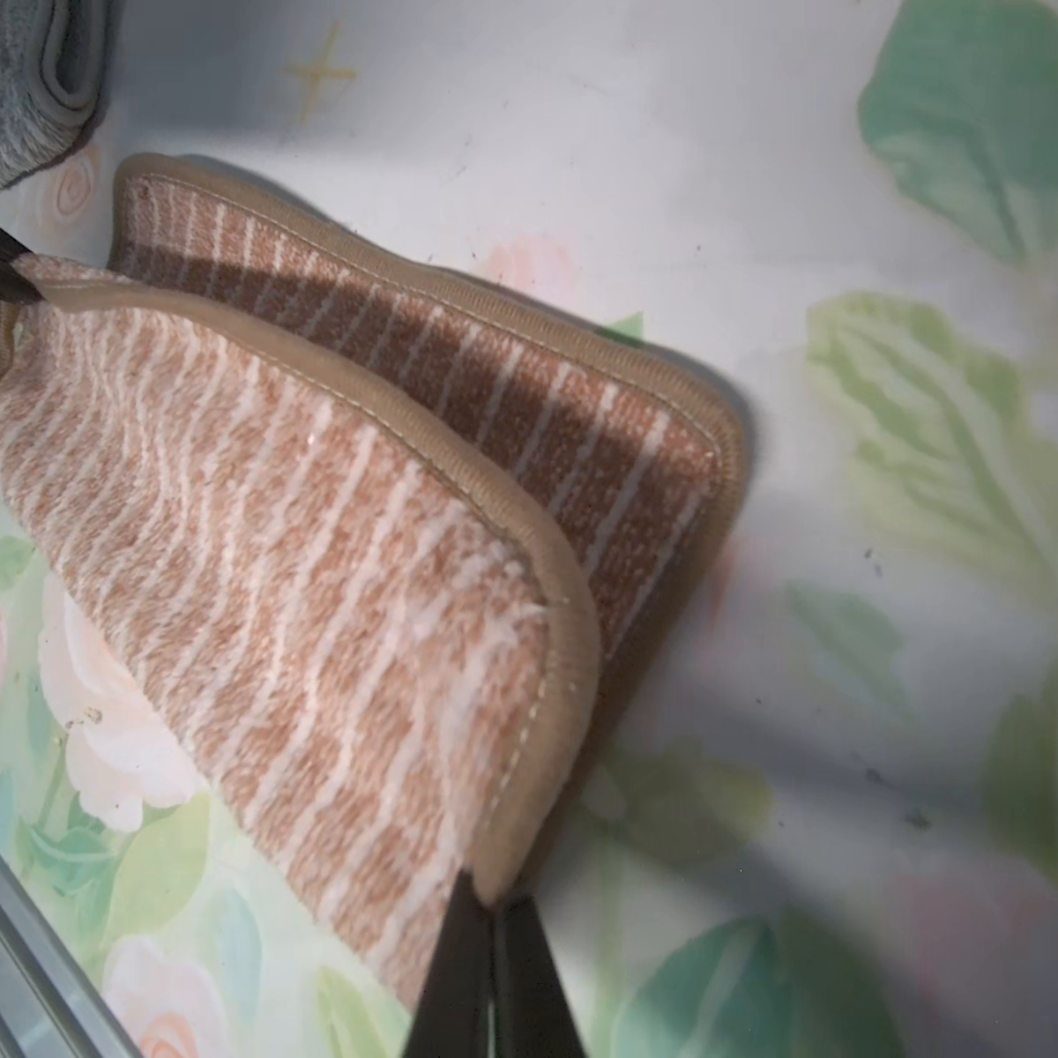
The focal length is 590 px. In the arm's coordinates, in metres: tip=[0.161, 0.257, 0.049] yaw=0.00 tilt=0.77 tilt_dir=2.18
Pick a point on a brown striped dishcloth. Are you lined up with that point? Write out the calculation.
Brown striped dishcloth: pixel (622, 443)
Spot straight below the gripper: (562, 822)
Gap right in the image ≈ 0.016 m
Gap up in the image ≈ 0.074 m
Image right, in the arm's axes = (cos(yaw), sin(yaw)) = (cos(0.00), sin(0.00)) = (1.000, 0.000)
Image up, in the arm's axes = (-sin(yaw), cos(yaw)) = (0.000, 1.000)
Move = gap right · image right + gap up · image up = 0.016 · (1.000, 0.000) + 0.074 · (0.000, 1.000) = (0.016, 0.074) m
New position = tip + move = (0.161, 0.257) + (0.016, 0.074) = (0.177, 0.331) m
Distance to move = √(0.016² + 0.074²) = 0.076 m
Lined up (within 0.02 m)? 0.076 ≥ 0.02, so no
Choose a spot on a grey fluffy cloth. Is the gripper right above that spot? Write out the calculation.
Grey fluffy cloth: pixel (5, 63)
Spot straight below the gripper: (562, 822)
Gap right in the image ≈ -0.226 m
Gap up in the image ≈ 0.253 m
Image right, in the arm's axes = (cos(yaw), sin(yaw)) = (cos(0.00), sin(0.00)) = (1.000, 0.000)
Image up, in the arm's axes = (-sin(yaw), cos(yaw)) = (0.000, 1.000)
Move = gap right · image right + gap up · image up = -0.226 · (1.000, 0.000) + 0.253 · (0.000, 1.000) = (-0.226, 0.253) m
New position = tip + move = (0.161, 0.257) + (-0.226, 0.253) = (-0.065, 0.510) m
Distance to move = √((-0.226)² + 0.253²) = 0.339 m
Lined up (within 0.02 m)? 0.339 ≥ 0.02, so no
